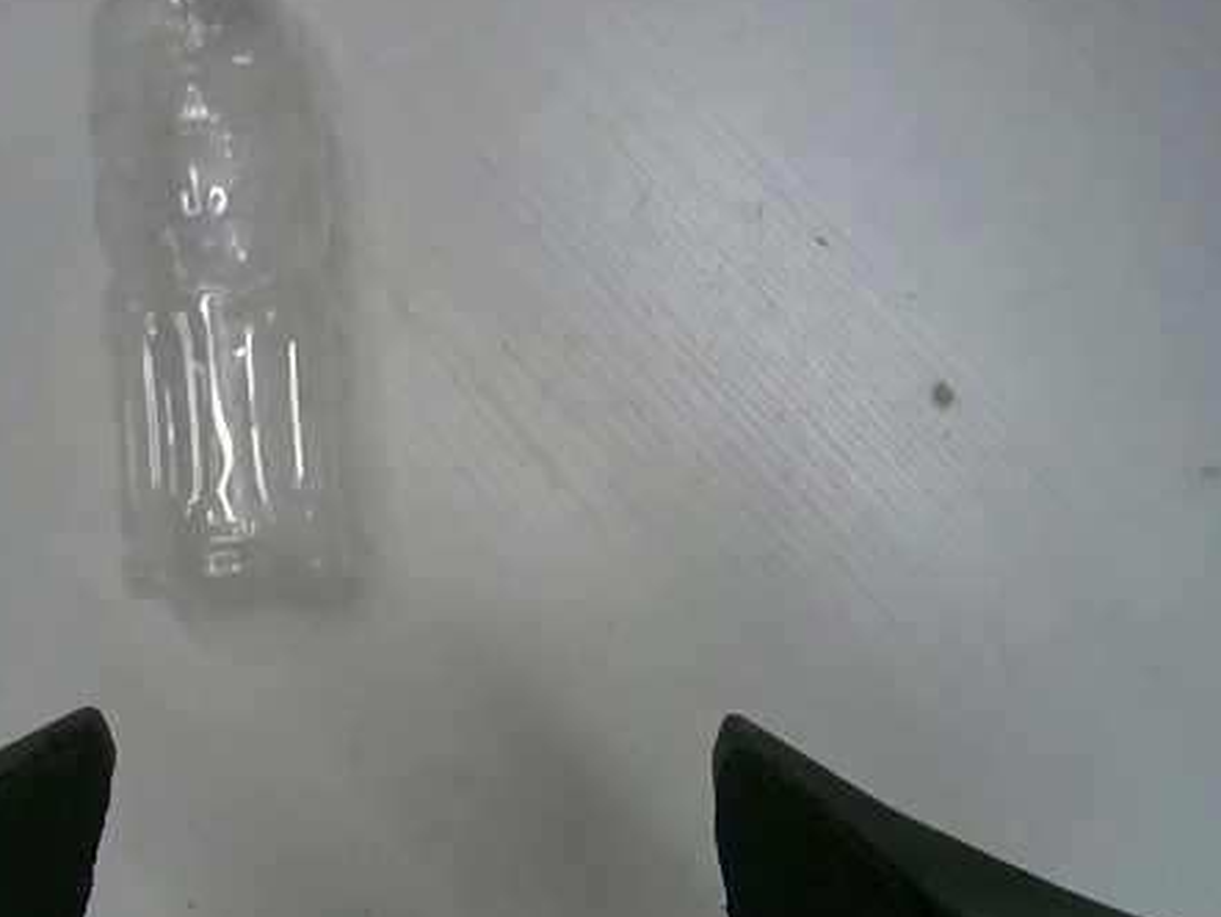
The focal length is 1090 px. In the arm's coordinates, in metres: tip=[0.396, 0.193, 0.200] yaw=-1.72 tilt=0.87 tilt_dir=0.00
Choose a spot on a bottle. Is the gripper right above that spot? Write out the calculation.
Bottle: pixel (211, 136)
Where the gripper would land: (537, 650)
Error right in the image ≈ -0.104 m
Error up in the image ≈ 0.160 m
Image right, in the arm's axes = (cos(yaw), sin(yaw)) = (cos(-1.72), sin(-1.72)) = (-0.149, -0.989)
Image up, in the arm's axes = (-sin(yaw), cos(yaw)) = (0.989, -0.149)
Move = error right × image right + error up × image up = -0.104 × (-0.149, -0.989) + 0.160 × (0.989, -0.149) = (0.174, 0.079) m
Target = tip + move = (0.396, 0.193) + (0.174, 0.079) = (0.570, 0.272) m
Distance to move = √(0.174² + 0.079²) = 0.191 m
Lined up (within 0.02 m)? 0.191 ≥ 0.02, so no
